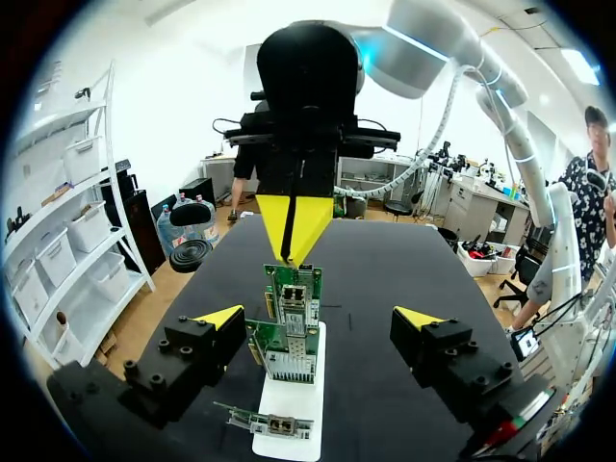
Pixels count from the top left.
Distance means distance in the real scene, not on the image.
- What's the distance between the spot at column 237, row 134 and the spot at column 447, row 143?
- That's roughly 2375 mm.
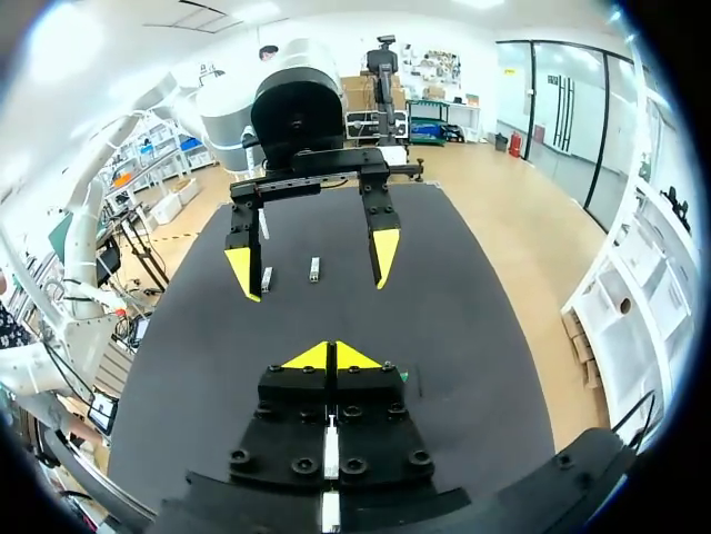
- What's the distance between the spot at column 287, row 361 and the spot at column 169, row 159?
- That's roughly 4940 mm.
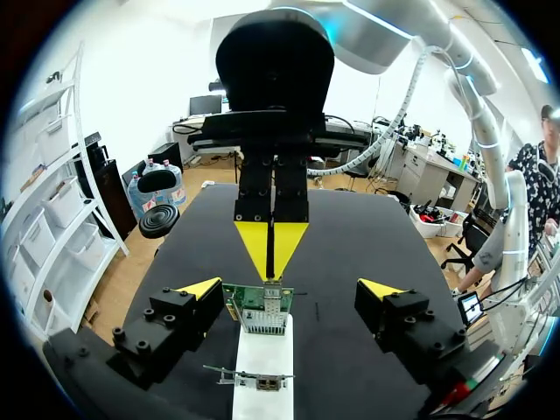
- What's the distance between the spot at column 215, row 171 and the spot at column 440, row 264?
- That's roughly 3022 mm.
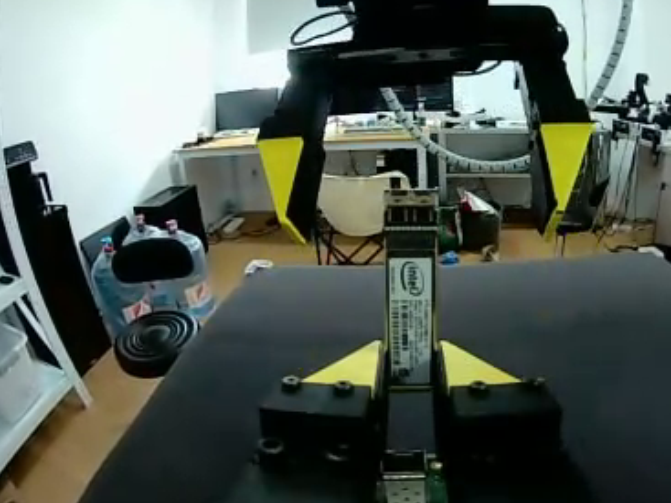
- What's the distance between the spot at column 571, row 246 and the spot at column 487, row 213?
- That's roughly 674 mm.
